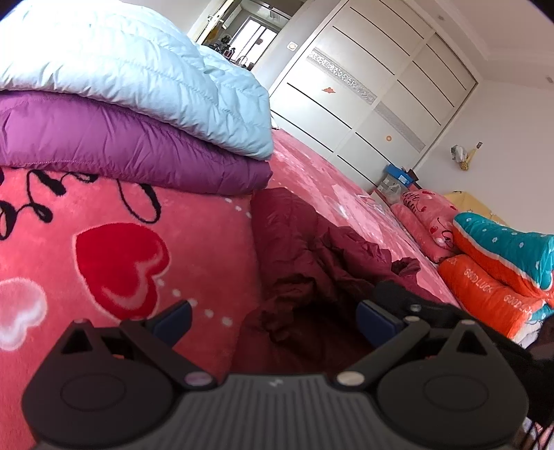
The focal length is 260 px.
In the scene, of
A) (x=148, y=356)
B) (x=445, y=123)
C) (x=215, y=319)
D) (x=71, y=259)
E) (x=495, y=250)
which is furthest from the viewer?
(x=445, y=123)

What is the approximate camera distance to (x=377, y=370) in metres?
0.061

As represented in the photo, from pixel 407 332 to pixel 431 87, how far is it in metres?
2.858

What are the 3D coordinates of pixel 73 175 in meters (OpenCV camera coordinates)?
(-0.193, -0.066, 0.185)

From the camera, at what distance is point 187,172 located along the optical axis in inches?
9.83

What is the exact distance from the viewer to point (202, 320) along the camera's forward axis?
0.179 m

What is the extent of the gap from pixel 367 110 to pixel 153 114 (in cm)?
241.3

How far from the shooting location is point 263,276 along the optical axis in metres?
0.242

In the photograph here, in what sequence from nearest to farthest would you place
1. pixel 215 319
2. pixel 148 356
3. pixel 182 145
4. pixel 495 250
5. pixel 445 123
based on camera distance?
pixel 148 356
pixel 215 319
pixel 182 145
pixel 495 250
pixel 445 123

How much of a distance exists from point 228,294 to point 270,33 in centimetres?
327.0

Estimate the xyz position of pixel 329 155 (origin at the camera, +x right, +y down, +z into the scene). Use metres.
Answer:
(0.527, -0.855, 2.331)

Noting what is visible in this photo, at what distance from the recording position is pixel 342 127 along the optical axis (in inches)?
85.73

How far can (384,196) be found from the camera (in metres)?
2.044

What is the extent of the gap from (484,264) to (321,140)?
1868 mm

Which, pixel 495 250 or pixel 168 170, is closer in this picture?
pixel 168 170

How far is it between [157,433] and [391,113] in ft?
8.778

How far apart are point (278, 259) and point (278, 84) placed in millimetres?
2257

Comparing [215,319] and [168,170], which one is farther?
[168,170]

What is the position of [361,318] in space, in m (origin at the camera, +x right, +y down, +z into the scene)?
(0.046, 0.039, 0.127)

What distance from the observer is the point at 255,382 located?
2.29 inches

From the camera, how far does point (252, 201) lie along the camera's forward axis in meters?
0.318

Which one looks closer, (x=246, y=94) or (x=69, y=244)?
(x=69, y=244)

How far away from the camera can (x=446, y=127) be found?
6.850ft
